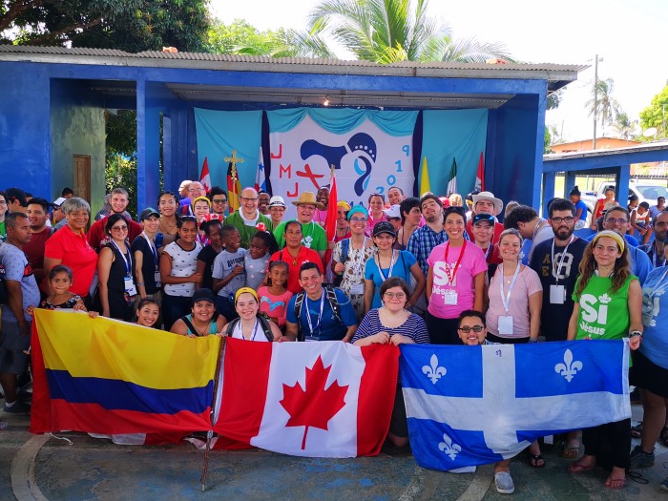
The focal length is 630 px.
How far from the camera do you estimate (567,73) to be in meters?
9.19

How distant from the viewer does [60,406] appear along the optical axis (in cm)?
470

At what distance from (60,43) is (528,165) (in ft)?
35.8

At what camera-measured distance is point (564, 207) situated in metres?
4.68

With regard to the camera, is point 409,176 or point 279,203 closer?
point 279,203

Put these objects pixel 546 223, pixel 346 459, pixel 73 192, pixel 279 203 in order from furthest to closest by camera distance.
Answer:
pixel 73 192, pixel 279 203, pixel 546 223, pixel 346 459

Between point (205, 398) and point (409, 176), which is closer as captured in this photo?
point (205, 398)

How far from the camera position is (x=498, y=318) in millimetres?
4488

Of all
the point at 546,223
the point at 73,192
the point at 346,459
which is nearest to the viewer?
the point at 346,459

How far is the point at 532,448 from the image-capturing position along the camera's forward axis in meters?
4.45

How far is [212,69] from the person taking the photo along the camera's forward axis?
30.1 feet

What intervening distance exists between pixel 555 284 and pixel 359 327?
148 cm

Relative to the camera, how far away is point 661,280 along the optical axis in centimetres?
413

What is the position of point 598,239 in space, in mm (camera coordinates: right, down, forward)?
(1715, -74, 4076)

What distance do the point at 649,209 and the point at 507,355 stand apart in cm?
904

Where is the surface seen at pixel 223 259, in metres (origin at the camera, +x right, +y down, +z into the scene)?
(-0.99, 0.08, 5.65)

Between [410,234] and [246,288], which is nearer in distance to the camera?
[246,288]

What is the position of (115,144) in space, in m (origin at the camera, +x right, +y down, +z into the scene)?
(-5.70, -2.77, 16.49)

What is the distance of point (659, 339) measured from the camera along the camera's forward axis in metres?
4.07

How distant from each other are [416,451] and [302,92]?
8236 mm

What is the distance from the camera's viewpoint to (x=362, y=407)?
4.46 m

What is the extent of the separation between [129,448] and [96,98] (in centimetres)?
889

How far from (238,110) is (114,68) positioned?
3.11m
